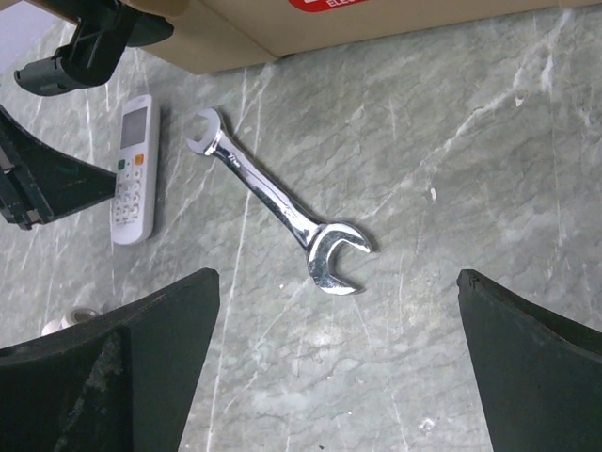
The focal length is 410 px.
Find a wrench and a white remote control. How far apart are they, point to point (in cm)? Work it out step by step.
Wrench: pixel (320, 235), depth ≈ 28.1 cm
White remote control: pixel (134, 192), depth ≈ 37.2 cm
Difference in the image plane ≈ 18.1 cm
Depth difference = 37.2 − 28.1 = 9.1 cm
Straight-line distance = √(difference in the image plane² + depth difference²) = √(18.1² + 9.1²) = 20.3 cm
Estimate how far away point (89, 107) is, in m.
0.48
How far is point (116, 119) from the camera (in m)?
0.45
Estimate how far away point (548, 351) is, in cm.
7.9
